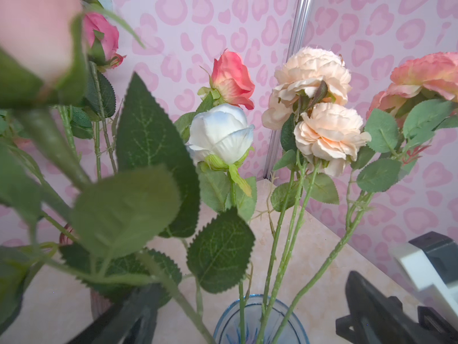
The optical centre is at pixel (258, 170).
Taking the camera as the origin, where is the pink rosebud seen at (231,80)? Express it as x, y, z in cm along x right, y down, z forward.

(-2.8, -11.4, 25.8)

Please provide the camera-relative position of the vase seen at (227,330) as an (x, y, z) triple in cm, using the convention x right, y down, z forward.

(-2.6, 15.8, 20.6)

